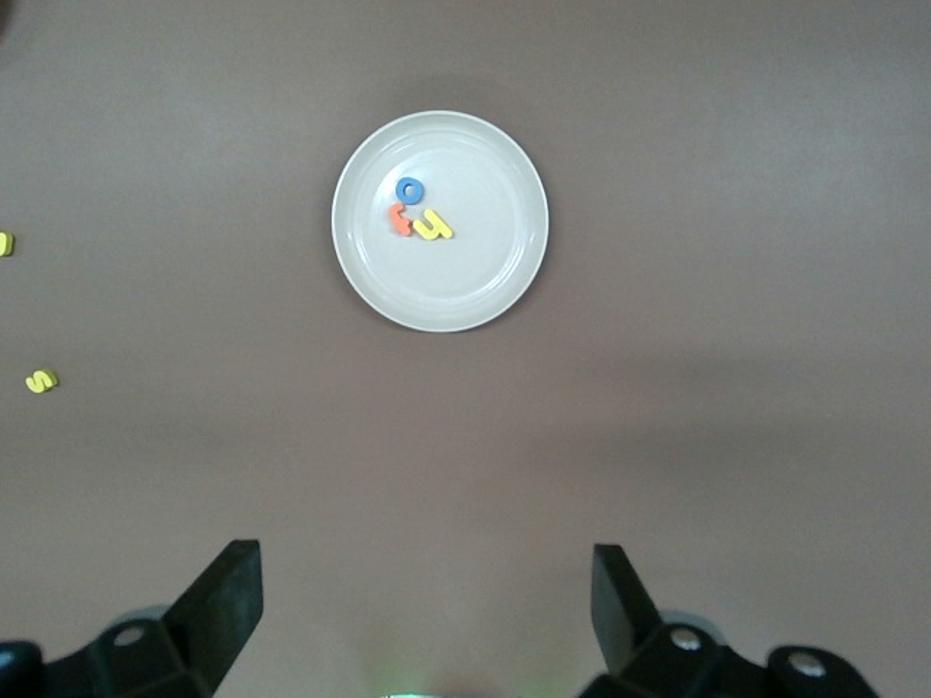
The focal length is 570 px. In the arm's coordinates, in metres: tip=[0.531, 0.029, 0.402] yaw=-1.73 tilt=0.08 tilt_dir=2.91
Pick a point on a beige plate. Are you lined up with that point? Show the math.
Beige plate: at (480, 284)
Going straight down, the gripper lands at: (456, 331)
Gap right in the image ≈ 0.024 m
Gap up in the image ≈ 0.047 m
Image right, in the arm's axes = (cos(yaw), sin(yaw)) = (cos(-1.73), sin(-1.73)) = (-0.159, -0.987)
Image up, in the arm's axes = (-sin(yaw), cos(yaw)) = (0.987, -0.159)
Move = gap right · image right + gap up · image up = 0.024 · (-0.159, -0.987) + 0.047 · (0.987, -0.159) = (0.043, -0.031) m
Target = tip + move = (0.531, 0.029) + (0.043, -0.031) = (0.574, -0.002) m
Length of the move = √(0.043² + (-0.031)²) = 0.053 m
Lined up (within 0.02 m)? 0.053 ≥ 0.02, so no
